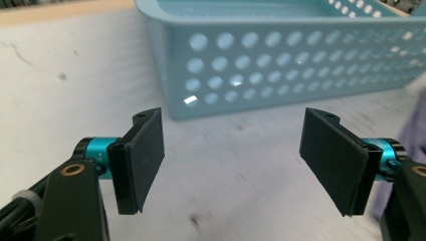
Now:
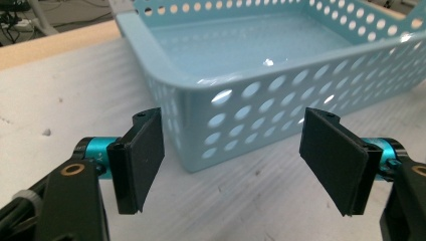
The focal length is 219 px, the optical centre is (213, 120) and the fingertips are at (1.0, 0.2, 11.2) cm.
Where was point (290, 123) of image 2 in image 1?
[270, 90]
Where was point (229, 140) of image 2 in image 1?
[211, 92]
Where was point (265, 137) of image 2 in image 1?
[247, 99]
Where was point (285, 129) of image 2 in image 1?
[266, 96]
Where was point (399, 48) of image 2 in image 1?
[391, 30]
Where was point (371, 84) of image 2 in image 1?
[366, 66]
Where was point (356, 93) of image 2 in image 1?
[352, 73]
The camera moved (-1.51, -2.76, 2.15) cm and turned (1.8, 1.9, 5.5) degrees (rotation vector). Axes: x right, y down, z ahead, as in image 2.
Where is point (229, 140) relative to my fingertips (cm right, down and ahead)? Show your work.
Match in image 1: (211, 92)
Lens distortion: small
Without the rotation = (211, 92) rotated by (-1.8, -1.9, -5.5) degrees = (201, 100)
Parallax in y = 100 - 140 = -40 px
Pixels from centre = 100 - 120 = -20 px
Depth = (focal length * move down - pixels from centre * move ahead) / parallax = (219 * (-2.76) - (-20) * 2.15) / (-40) = (-604.44 - (-43)) / (-40) = -561.44 / (-40) = 14.0 cm
Right of the camera = (x - centre x) * depth / focal length = (229 - 213) * 14.0 / 219 = 1.0 cm
Down from the camera = (y - centre y) * depth / focal length = (140 - 120) * 14.0 / 219 = 1.3 cm
Offset = (right, down, depth) - fingertips = (1.0, 1.3, 14.0) - (1.0, 0.2, 11.2) = (0.0, 1.1, 2.8) cm
Between the fingers? no
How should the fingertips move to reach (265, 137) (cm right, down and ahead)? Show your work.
Match in image 1: (247, 99)
Lens distortion: small
Without the rotation = (247, 99) rotated by (-1.8, -1.9, -5.5) degrees = (238, 103)
Parallax in y = 103 - 137 = -34 px
Pixels from centre = 103 - 120 = -17 px
Depth = (focal length * move down - pixels from centre * move ahead) / parallax = (219 * (-2.76) - (-17) * 2.15) / (-34) = (-604.44 - (-36.55)) / (-34) = -567.89 / (-34) = 16.7 cm
Right of the camera = (x - centre x) * depth / focal length = (265 - 213) * 16.7 / 219 = 4.0 cm
Down from the camera = (y - centre y) * depth / focal length = (137 - 120) * 16.7 / 219 = 1.3 cm
Offset = (right, down, depth) - fingertips = (4.0, 1.3, 16.7) - (1.0, 0.2, 11.2) = (3.0, 1.1, 5.5) cm
Between the fingers? no
